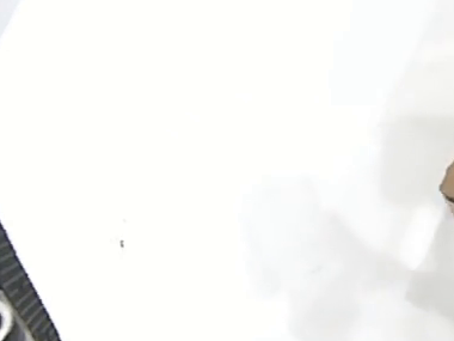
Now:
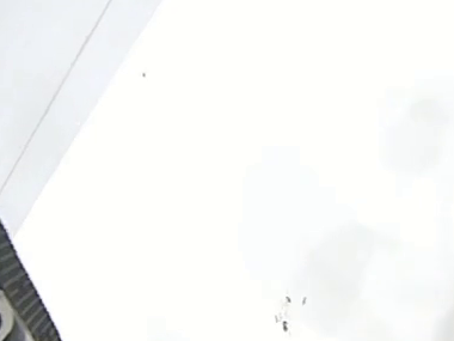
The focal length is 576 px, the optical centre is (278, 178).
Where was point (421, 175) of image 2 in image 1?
[214, 99]
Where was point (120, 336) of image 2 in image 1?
out of view
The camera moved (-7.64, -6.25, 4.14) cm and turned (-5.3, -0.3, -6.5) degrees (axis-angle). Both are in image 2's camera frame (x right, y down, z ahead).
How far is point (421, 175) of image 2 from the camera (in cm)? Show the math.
Same point in image 1: (214, 99)
Lens distortion: small
Without the rotation = (214, 99) rotated by (5.3, 0.3, 6.5) degrees = (229, 37)
Disparity in x = 229 − 421 = -192 px
Pixels from centre = 229 − 278 = -49 px
Depth = (focal length × move right − pixels from centre × move ahead) / disparity = (576 × (-7.64) − (-49) × 4.14) / (-192) = (-4400.64 − (-202.86)) / (-192) = -4197.78 / (-192) = 21.9 cm
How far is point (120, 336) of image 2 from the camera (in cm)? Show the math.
Same point in image 1: out of view, so can't triangulate
Depth ≈ 25.2 cm
